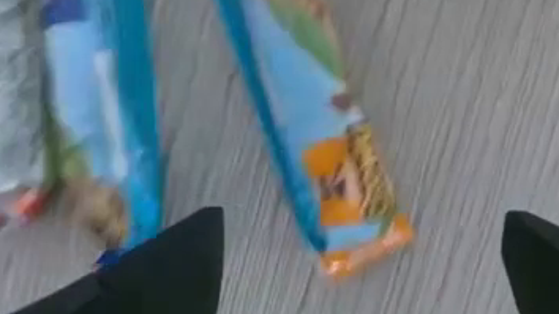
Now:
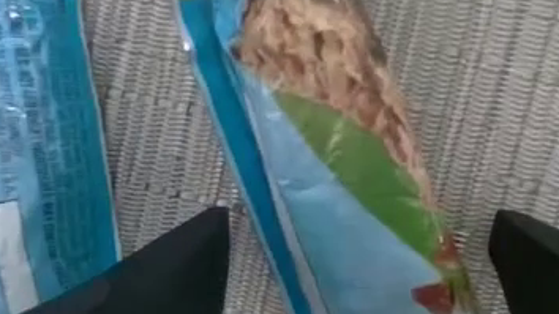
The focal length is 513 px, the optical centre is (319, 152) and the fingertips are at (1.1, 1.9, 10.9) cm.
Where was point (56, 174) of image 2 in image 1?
[127, 41]
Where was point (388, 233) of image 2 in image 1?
[317, 67]
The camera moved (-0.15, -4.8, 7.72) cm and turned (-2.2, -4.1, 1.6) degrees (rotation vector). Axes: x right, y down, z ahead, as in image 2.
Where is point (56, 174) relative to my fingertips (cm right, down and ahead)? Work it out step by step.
Same point in image 1: (127, 41)
Lens distortion: small
With the camera's turn undone = (127, 41) rotated by (2.2, 4.1, -1.6) degrees = (163, 28)
Parallax in y = 28 − 174 = -146 px
Pixels from centre = 28 − 152 = -124 px
Depth = (focal length × move down − pixels from centre × move ahead) / parallax = (513 × (-4.8) − (-124) × 7.72) / (-146) = (-2462.4 − (-957.28)) / (-146) = -1505.12 / (-146) = 10.3 cm
Right of the camera = (x − centre x) × depth / focal length = (56 − 319) × 10.3 / 513 = -5.3 cm
Down from the camera = (y − centre y) × depth / focal length = (174 − 152) × 10.3 / 513 = 0.4 cm
From the fingertips = (right, down, depth) − fingertips = (-5.3, 0.4, 10.3) − (1.1, 1.9, 10.9) = (-6.4, -1.5, -0.6) cm
Between the fingers? no
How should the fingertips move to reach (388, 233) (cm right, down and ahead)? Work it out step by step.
Same point in image 1: (317, 67)
Lens distortion: small
With the camera's turn undone = (317, 67) rotated by (2.2, 4.1, -1.6) degrees = (351, 46)
Parallax in y = 46 − 233 = -187 px
Pixels from centre = 46 − 152 = -106 px
Depth = (focal length × move down − pixels from centre × move ahead) / parallax = (513 × (-4.8) − (-106) × 7.72) / (-187) = (-2462.4 − (-818.32)) / (-187) = -1644.08 / (-187) = 8.8 cm
Right of the camera = (x − centre x) × depth / focal length = (388 − 319) × 8.8 / 513 = 1.2 cm
Down from the camera = (y − centre y) × depth / focal length = (233 − 152) × 8.8 / 513 = 1.4 cm
From the fingertips = (right, down, depth) − fingertips = (1.2, 1.4, 8.8) − (1.1, 1.9, 10.9) = (0.1, -0.5, -2.1) cm
Between the fingers? maybe
